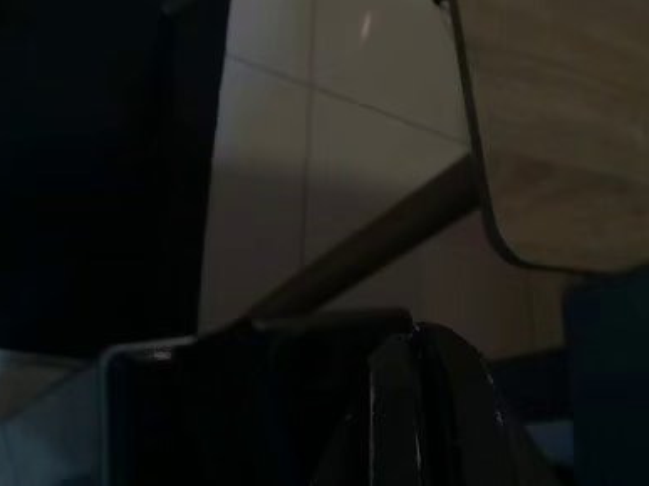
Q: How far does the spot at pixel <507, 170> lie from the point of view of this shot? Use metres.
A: Roughly 0.407 metres.
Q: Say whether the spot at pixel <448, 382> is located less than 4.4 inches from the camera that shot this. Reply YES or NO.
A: YES.
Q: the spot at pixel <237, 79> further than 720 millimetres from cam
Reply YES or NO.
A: YES.
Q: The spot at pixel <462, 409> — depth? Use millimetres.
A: Roughly 79 millimetres.
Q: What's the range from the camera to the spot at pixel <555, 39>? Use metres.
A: Roughly 0.478 metres.
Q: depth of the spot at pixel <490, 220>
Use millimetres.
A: Roughly 393 millimetres.
